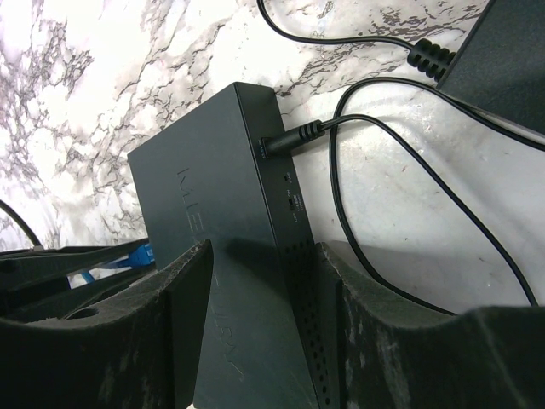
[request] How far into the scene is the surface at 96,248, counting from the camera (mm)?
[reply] 241 millimeters.
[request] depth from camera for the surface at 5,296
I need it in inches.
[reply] Estimated at 7.3 inches.
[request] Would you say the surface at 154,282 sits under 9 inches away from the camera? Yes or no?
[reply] Yes.
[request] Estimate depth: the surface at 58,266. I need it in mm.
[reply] Close to 203 millimeters.
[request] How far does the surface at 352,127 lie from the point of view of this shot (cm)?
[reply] Close to 13.3 centimeters.
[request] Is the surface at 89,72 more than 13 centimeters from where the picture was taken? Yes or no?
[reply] Yes.
